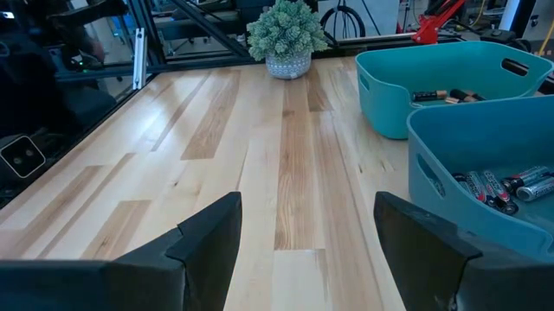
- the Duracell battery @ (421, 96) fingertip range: 406 mm
